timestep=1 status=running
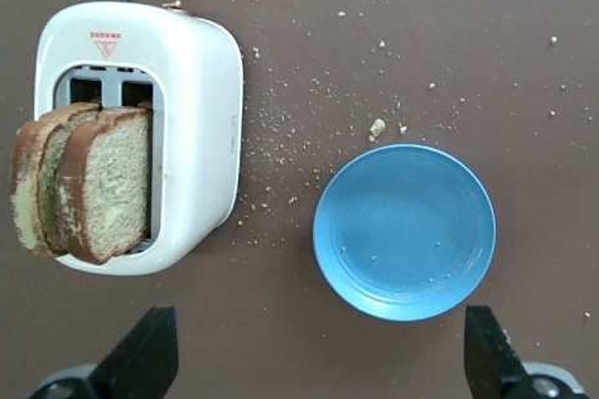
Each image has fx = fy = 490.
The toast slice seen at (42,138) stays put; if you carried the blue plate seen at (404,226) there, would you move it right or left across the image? left
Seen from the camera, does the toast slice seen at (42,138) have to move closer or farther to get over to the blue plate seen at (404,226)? farther
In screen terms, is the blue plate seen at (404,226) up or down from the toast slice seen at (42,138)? down
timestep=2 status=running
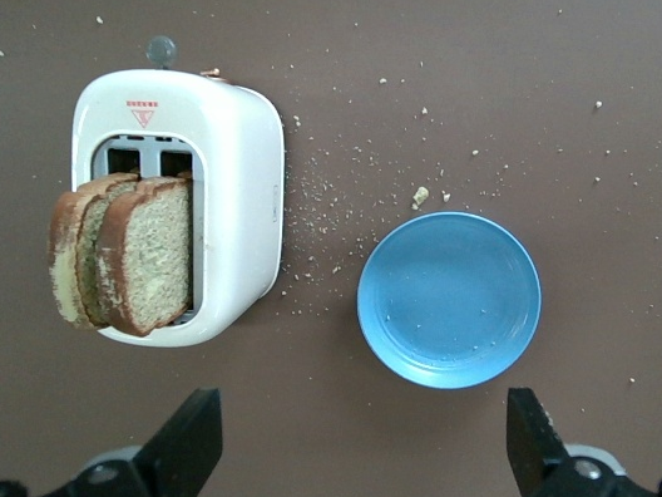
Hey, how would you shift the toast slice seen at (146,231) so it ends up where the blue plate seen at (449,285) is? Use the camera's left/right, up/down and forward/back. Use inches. right 9.0, down 2.6 and forward 8.2
